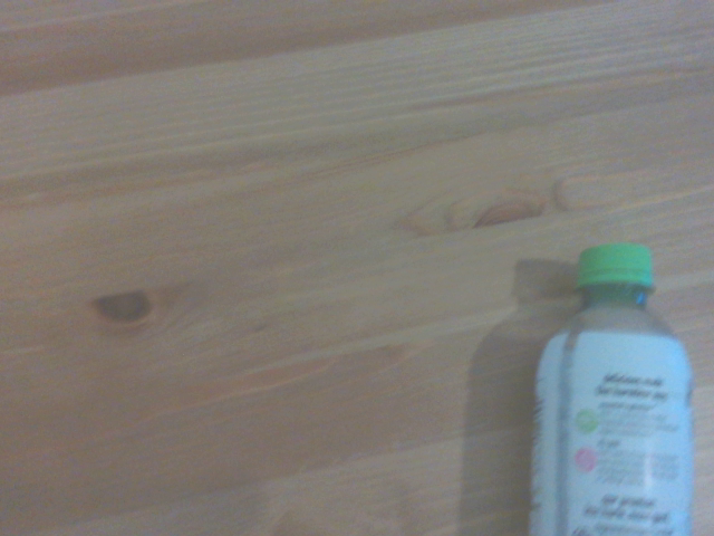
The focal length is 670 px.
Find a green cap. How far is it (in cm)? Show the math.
Location: (608, 262)
Endpoints: (614, 243), (614, 281)
Apparent span = 281 - 243 = 38 px
Real span: about 1.7 cm
Distance = focal length * real span / apparent span = 670 * 1.7 / 38 = 30.0 cm
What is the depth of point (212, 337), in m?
0.310
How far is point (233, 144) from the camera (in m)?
0.331
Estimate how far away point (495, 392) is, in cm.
31.2
